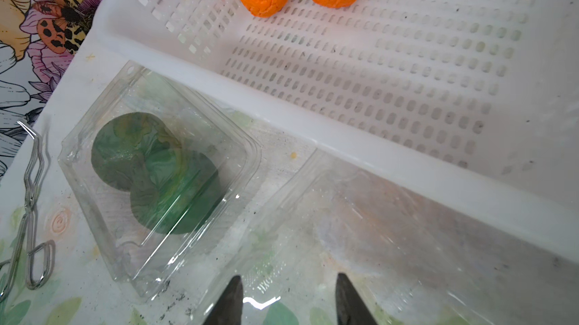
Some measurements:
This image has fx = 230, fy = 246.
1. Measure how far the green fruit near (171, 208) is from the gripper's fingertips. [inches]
About 4.7 in
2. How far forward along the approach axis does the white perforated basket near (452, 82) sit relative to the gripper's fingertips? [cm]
About 13.1 cm
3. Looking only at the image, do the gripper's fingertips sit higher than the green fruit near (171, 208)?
No
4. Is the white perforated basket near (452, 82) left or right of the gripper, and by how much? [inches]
Right: 5.3 in
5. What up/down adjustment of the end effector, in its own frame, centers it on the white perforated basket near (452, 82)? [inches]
Up: 2.1 in
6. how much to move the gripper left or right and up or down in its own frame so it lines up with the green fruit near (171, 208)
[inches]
Left: 3.5 in, down: 1.0 in
